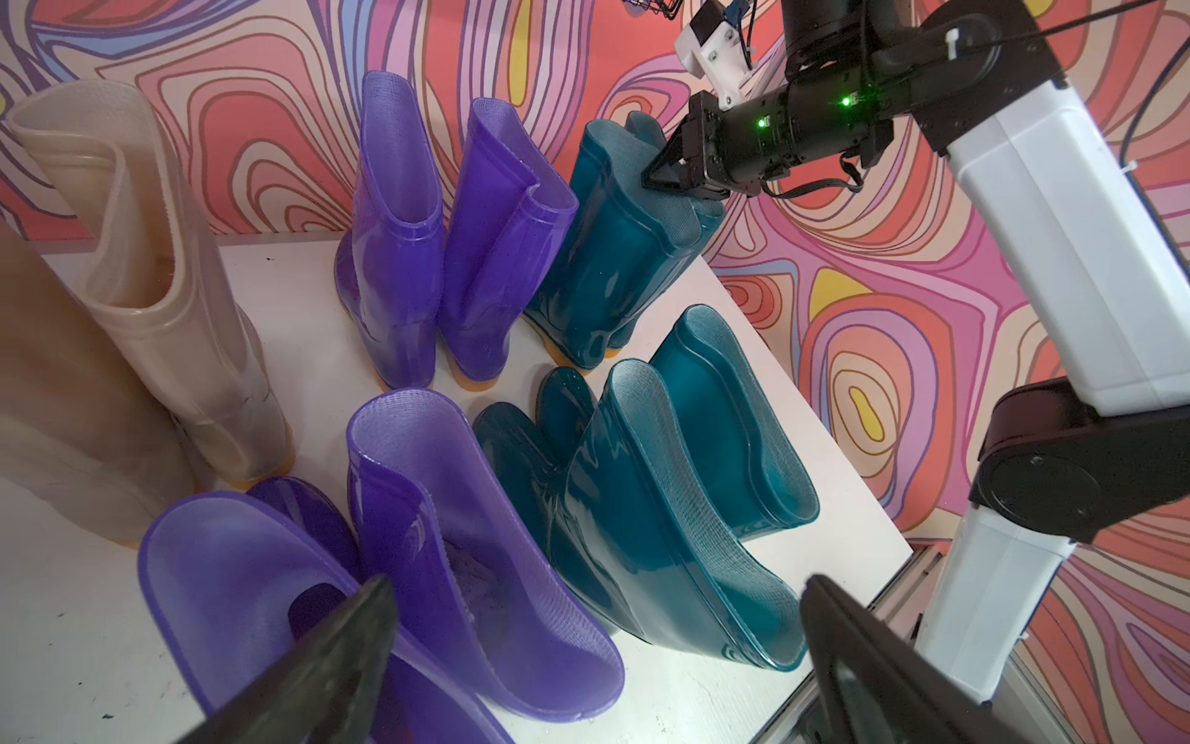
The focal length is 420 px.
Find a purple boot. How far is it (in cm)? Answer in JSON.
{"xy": [390, 249], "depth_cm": 28.7}
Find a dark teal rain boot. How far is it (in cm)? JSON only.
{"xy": [750, 469], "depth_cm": 29.6}
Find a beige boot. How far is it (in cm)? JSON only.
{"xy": [167, 243], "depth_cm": 21.1}
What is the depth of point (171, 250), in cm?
21.2
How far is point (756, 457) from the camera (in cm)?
29.4
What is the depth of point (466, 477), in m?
0.215
